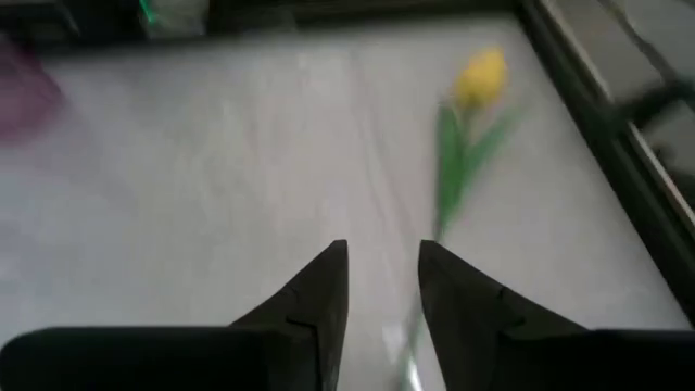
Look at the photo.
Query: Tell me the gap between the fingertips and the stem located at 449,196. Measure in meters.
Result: roughly 0.127 metres
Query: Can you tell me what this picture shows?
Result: A black two-fingered gripper is held over a pale surface where a yellow tulip with green leaves is lying, in a dim and blurry view.
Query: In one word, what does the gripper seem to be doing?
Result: Grasping
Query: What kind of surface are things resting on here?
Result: They are on a flat, whitish surface with dark edges.
